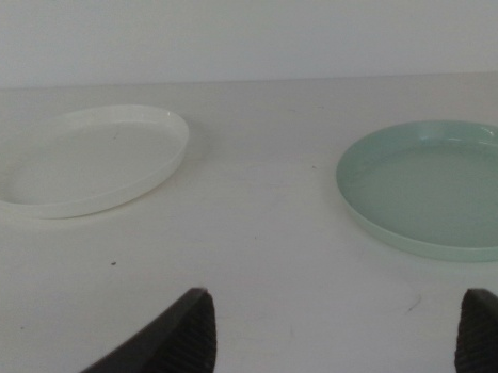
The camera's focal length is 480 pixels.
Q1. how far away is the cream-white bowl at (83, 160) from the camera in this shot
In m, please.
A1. 0.471 m

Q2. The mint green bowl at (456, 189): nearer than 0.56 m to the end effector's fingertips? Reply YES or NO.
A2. YES

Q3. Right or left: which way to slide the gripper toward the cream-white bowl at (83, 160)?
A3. left

